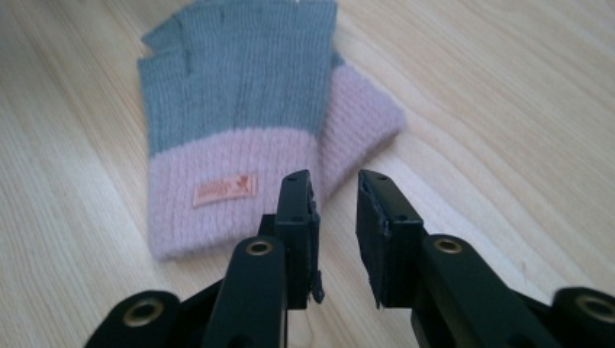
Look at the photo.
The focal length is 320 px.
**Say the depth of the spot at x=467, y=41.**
20.5 cm

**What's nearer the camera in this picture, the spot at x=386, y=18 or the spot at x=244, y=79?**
The spot at x=244, y=79

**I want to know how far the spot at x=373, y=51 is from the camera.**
20.1 cm

